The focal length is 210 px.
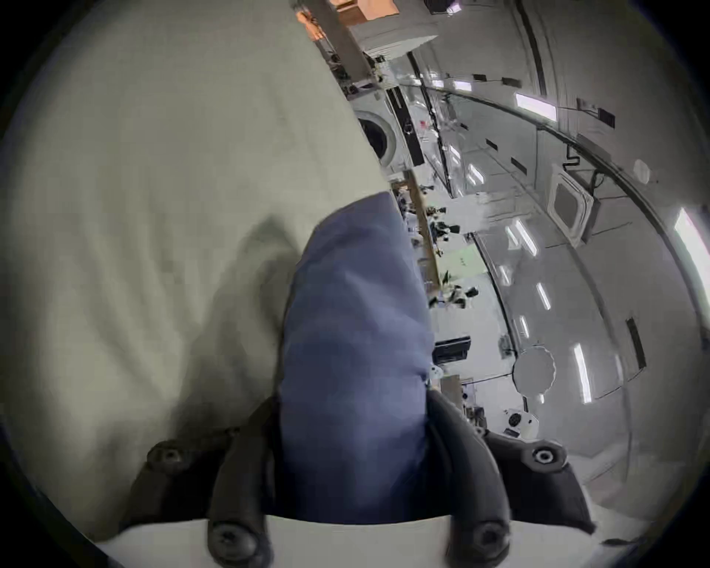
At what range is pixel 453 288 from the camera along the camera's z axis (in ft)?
13.017

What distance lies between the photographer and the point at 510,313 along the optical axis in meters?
7.807

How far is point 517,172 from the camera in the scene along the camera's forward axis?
5.640 m

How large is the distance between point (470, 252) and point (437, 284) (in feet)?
12.040

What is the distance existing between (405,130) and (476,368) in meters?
8.847

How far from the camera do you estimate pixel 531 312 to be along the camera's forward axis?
6648 mm

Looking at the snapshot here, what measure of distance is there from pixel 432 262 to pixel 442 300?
231.4cm

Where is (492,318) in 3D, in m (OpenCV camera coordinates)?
(5.976, 1.482, 7.892)

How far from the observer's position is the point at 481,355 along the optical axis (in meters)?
7.372

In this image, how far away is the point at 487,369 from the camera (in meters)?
7.120

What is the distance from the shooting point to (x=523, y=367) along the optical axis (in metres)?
2.429

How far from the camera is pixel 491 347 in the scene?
24.388 feet

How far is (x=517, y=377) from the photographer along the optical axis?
96.26 inches

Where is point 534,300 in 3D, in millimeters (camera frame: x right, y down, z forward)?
(7147, 646, 6421)

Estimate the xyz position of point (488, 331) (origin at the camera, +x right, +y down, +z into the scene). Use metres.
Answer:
(5.683, 2.001, 7.709)

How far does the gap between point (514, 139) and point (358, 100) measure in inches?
305.57

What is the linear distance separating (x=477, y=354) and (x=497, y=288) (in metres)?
3.263

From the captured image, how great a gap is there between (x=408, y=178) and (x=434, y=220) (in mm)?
4139
